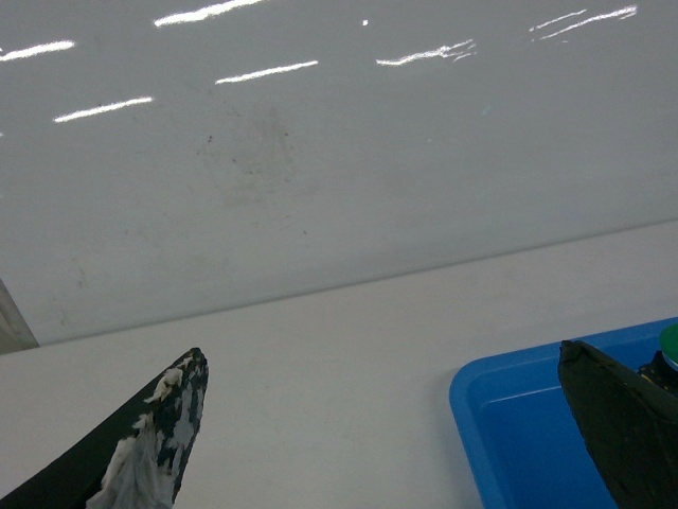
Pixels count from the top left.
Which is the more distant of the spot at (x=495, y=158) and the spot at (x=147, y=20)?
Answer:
I'd go with the spot at (x=495, y=158).
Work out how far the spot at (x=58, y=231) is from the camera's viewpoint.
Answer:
Maybe 18 inches.
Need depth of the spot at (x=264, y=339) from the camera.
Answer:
18 inches.
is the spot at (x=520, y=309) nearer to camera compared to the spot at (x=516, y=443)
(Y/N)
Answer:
N
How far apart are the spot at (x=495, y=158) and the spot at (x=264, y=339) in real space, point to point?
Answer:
I get 12 inches.
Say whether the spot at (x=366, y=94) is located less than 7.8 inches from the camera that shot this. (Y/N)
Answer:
N
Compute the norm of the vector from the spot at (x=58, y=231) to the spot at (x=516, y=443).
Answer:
It comes to 20 inches.
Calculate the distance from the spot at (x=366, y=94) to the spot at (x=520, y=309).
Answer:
They're about 10 inches apart.
